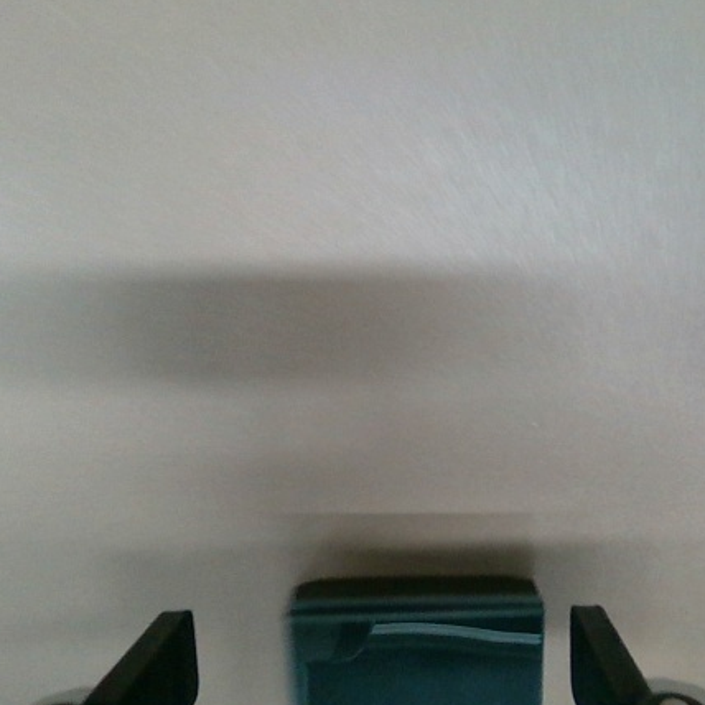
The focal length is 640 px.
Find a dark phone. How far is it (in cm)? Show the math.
Location: (415, 684)
Edge pixels: (294, 678), (541, 678)
Span in pixels = 541 − 294 = 247 px
Physical span ≈ 6.8 cm
Depth = focal length × physical span / span in pixels = 640 × 6.8 / 247 = 17.6 cm
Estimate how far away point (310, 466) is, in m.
0.182
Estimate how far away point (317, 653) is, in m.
0.174
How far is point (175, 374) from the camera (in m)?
0.175
